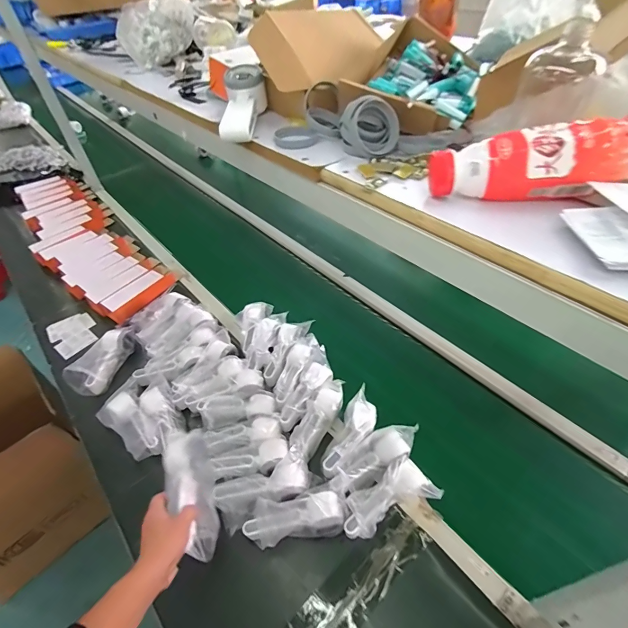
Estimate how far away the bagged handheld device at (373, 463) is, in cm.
68.9
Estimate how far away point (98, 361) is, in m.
0.88
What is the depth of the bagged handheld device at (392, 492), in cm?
64.5
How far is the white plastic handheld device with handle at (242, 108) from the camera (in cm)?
52.0
